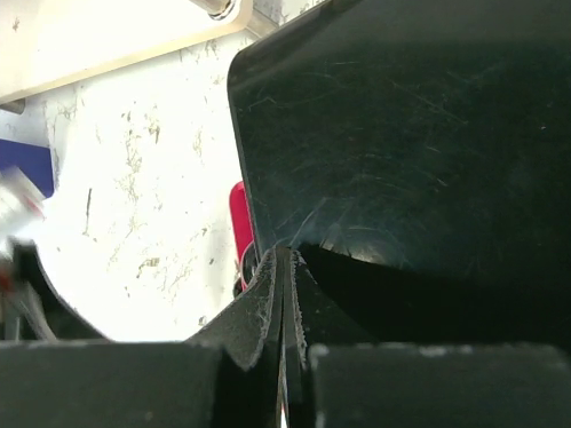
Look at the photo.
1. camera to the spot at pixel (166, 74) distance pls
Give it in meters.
Close to 0.478 m.
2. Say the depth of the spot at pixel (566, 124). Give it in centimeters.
Depth: 11.0 cm.
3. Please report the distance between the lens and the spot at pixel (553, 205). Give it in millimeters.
Close to 112 mm.
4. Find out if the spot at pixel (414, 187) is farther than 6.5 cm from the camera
yes
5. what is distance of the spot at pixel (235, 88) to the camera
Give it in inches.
Its depth is about 6.9 in.
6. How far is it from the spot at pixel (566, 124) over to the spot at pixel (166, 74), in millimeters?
Roughly 438 mm in a straight line.
